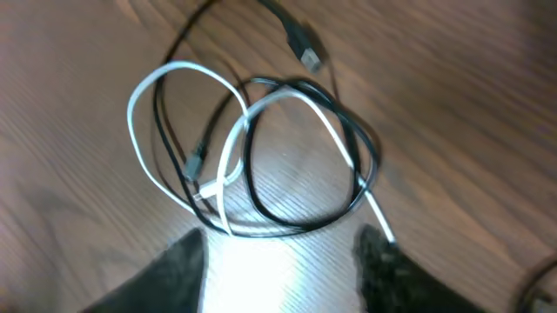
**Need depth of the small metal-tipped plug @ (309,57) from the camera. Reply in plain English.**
Its depth is about 198 mm.

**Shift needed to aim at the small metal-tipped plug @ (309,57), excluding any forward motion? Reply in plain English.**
23 mm right and 51 mm up.

